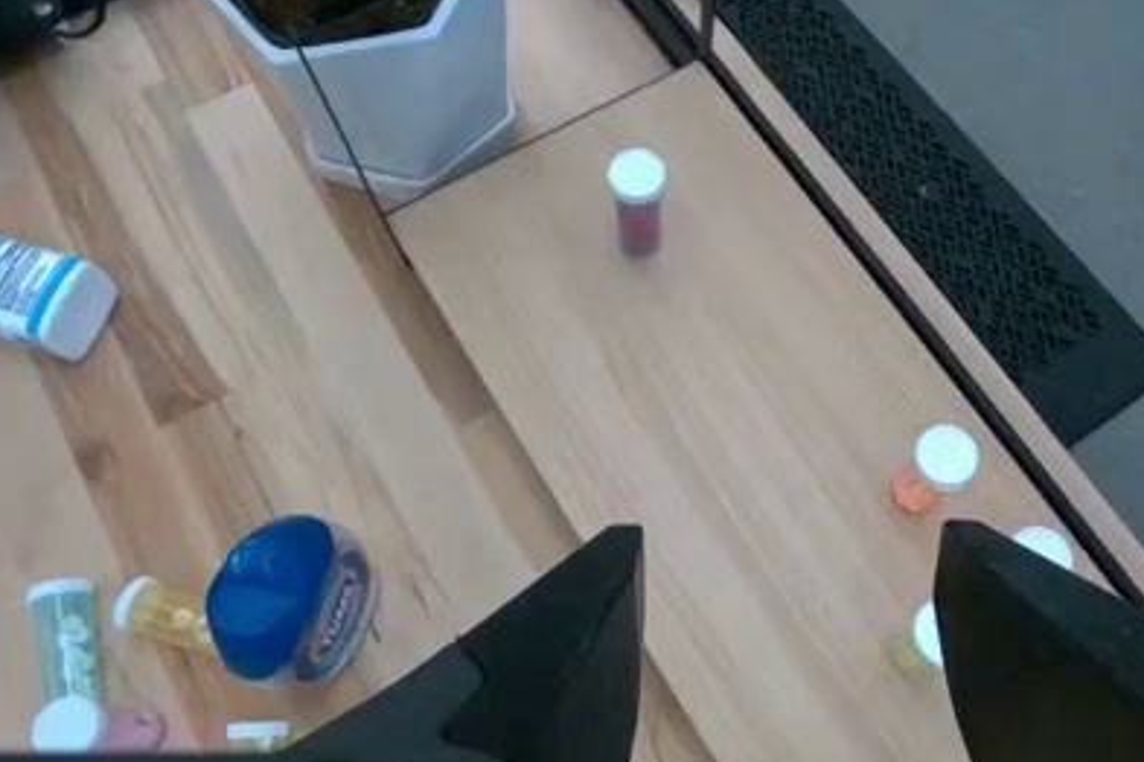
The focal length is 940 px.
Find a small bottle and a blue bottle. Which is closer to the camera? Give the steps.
Small bottle: at (638, 170), depth: about 43.6 cm
Blue bottle: at (295, 586), depth: about 38.7 cm
Compare the depths: 38.7 < 43.6
Answer: blue bottle
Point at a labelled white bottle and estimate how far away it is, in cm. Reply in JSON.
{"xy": [24, 292], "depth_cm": 48.0}
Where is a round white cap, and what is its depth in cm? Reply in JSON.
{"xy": [947, 446], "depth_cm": 39.0}
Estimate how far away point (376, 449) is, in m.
0.50
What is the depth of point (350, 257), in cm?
53.8
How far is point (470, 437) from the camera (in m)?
0.50
